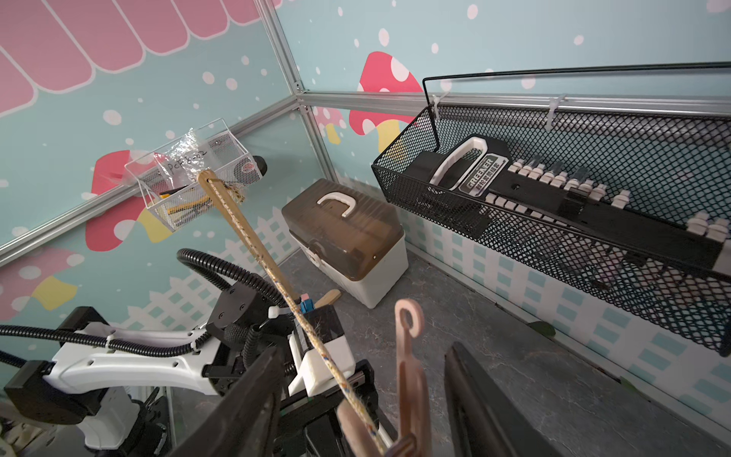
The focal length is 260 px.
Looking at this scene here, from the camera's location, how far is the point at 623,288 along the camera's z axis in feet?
0.75

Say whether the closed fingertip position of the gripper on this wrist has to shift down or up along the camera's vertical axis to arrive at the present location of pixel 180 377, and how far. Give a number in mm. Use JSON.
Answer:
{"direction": "down", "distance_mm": 124}

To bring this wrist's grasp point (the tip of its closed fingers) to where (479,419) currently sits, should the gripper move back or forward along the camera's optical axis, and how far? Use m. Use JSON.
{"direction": "back", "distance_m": 0.024}

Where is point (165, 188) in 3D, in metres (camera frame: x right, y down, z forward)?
(-0.478, -0.076, 0.627)

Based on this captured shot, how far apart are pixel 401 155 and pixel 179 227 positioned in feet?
1.82

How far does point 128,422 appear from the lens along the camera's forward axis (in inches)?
18.72

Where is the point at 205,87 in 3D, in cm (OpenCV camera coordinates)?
(-40.7, -33.2, 67.7)

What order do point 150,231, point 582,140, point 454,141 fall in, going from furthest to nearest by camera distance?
point 150,231
point 454,141
point 582,140

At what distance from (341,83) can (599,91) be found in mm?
525

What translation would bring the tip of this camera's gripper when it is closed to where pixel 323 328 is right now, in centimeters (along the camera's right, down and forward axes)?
(-3.1, 2.2, 9.3)

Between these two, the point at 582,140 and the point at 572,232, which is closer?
the point at 572,232

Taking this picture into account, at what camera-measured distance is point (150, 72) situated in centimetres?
60.4

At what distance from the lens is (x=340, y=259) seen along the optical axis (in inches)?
22.90

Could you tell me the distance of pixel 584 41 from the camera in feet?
0.94

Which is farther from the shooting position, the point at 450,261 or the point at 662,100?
the point at 450,261

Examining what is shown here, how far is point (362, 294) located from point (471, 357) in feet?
1.84

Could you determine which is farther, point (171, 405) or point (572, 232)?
point (171, 405)

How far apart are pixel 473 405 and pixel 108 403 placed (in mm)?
602

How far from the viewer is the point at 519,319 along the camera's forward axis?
574mm

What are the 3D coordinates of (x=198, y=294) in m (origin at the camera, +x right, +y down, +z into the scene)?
(-0.530, 0.225, 0.843)

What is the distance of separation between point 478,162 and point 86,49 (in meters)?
0.80

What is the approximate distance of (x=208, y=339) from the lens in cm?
32.0

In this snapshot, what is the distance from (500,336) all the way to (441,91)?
0.48m

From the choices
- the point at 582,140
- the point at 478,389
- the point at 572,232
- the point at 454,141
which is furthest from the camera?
the point at 454,141

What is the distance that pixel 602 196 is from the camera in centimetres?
27.5

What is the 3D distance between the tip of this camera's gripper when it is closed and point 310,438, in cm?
15.7

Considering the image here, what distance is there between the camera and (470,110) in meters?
0.38
